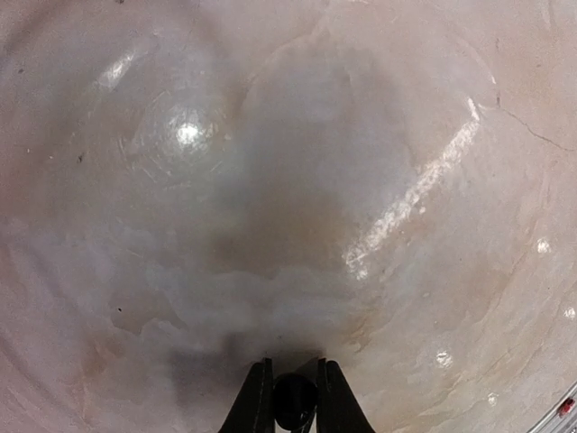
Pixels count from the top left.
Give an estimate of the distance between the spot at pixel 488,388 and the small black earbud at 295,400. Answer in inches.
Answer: 4.2 inches
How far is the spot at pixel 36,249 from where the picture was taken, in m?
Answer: 0.077 meters
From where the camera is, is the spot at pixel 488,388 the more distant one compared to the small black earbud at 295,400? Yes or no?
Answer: yes
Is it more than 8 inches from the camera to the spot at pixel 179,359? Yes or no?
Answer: no
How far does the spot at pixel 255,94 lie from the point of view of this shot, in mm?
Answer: 74 millimeters
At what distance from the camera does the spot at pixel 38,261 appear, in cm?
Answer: 7.8 centimeters
